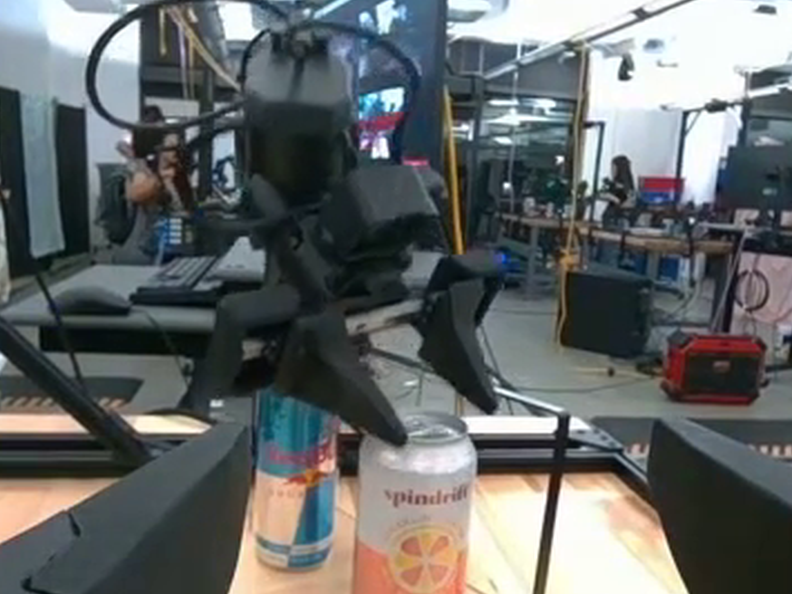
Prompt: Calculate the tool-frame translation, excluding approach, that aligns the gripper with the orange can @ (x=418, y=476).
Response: right 0.4 cm, down 15.7 cm

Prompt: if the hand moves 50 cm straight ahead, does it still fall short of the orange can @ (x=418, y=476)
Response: no

